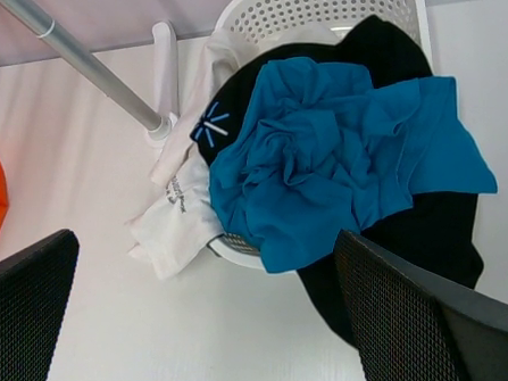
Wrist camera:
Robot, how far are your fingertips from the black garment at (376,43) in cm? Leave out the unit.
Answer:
38.6
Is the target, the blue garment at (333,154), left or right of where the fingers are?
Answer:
right
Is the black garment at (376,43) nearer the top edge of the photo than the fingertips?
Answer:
yes
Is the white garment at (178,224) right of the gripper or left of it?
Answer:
left
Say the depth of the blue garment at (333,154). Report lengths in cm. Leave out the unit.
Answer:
42.8
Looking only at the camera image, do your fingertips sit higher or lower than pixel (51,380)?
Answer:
higher
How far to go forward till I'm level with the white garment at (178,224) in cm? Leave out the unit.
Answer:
18.6
